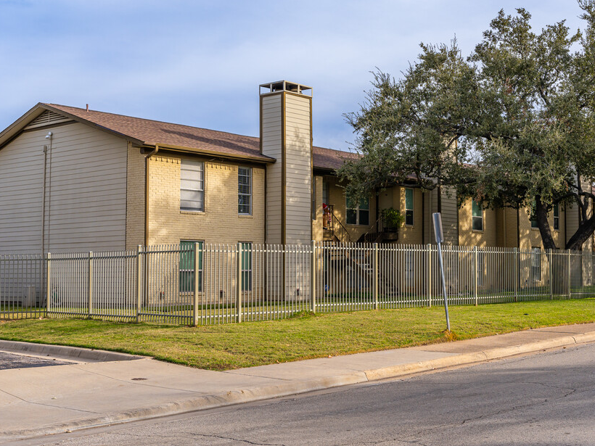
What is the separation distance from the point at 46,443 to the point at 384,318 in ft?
39.9

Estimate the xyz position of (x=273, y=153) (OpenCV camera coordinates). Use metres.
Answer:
(-0.92, -2.64, 28.01)

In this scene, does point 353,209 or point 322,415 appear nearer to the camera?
point 322,415

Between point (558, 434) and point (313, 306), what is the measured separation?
13.3 m

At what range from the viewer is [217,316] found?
17.8m

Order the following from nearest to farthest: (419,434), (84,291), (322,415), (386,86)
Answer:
(419,434) < (322,415) < (84,291) < (386,86)

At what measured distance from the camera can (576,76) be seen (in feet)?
98.4

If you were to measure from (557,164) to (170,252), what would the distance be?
16.8 metres

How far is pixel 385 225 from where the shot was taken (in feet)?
111

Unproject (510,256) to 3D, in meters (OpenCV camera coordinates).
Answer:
(7.70, 1.21, 26.53)

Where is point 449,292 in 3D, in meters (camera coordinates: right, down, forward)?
(5.05, 2.31, 24.47)

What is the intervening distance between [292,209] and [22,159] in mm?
10685

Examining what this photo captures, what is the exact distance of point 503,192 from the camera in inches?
1210

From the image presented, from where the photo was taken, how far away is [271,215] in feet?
92.2

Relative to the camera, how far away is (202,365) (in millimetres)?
12577

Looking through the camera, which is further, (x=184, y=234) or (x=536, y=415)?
(x=184, y=234)

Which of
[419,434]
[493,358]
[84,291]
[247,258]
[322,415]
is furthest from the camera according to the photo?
[247,258]

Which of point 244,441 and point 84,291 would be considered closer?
point 244,441

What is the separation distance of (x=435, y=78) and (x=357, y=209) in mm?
6800

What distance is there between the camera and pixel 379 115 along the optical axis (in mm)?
32158

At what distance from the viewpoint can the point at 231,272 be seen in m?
26.0

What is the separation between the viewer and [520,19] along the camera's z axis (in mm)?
30956

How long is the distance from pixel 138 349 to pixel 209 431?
20.6ft
